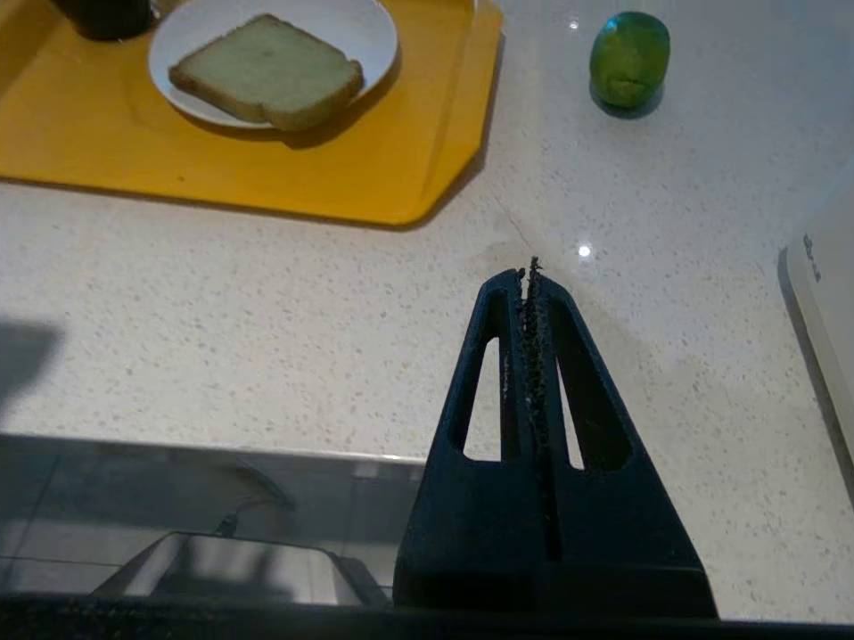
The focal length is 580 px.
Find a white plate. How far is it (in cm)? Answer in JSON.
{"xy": [357, 25], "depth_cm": 49.9}
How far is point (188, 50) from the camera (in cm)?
48.2
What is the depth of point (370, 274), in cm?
39.0
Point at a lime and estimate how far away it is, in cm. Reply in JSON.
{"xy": [628, 58], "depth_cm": 43.7}
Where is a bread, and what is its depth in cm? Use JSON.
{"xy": [267, 69], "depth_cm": 44.6}
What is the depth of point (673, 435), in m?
0.34
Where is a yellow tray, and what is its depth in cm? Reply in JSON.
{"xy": [160, 159], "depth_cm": 43.5}
